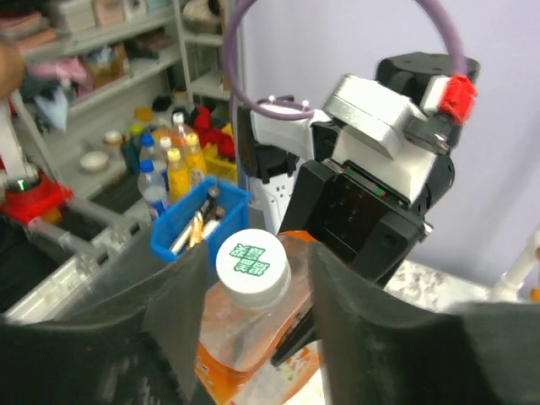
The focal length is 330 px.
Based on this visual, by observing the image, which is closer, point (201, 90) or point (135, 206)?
point (135, 206)

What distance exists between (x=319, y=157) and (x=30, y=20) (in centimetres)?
196.1

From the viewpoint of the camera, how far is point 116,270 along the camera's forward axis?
2.732 ft

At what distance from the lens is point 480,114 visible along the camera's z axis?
596 millimetres

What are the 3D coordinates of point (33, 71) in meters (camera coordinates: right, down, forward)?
(-1.201, -0.671, 1.640)

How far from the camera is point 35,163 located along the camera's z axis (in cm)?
190.4

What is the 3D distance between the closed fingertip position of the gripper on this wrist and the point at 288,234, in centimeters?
5.9

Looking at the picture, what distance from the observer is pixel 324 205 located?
226 millimetres

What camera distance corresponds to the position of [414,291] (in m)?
0.776

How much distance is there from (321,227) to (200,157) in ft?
2.333

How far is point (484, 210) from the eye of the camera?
27.65 inches

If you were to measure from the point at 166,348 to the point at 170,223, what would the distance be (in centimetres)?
79.5

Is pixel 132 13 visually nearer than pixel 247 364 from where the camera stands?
No

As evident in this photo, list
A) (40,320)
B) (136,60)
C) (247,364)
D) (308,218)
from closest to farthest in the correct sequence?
1. (247,364)
2. (308,218)
3. (40,320)
4. (136,60)

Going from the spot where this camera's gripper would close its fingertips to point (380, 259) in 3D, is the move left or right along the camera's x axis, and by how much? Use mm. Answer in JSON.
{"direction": "right", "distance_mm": 68}

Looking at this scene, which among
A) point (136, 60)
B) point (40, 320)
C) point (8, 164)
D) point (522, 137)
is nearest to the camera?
point (522, 137)

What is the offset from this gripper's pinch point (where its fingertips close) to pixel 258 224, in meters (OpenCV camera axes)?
(-0.033, 0.034, 0.780)

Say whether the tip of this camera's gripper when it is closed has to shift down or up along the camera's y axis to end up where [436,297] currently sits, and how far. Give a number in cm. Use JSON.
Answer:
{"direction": "down", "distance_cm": 19.6}

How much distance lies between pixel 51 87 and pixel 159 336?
209.3 centimetres

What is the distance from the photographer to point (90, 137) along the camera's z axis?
2430mm

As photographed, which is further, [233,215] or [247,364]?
[233,215]

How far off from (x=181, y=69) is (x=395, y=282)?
8.605 feet

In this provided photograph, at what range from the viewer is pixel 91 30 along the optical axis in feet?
6.306

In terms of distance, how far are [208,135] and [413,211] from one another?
2.254 metres

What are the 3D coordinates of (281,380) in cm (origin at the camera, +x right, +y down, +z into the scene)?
(0.6, 12.4, 23.2)

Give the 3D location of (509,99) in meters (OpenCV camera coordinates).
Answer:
(0.407, -0.182, 0.562)

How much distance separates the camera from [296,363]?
0.236 metres
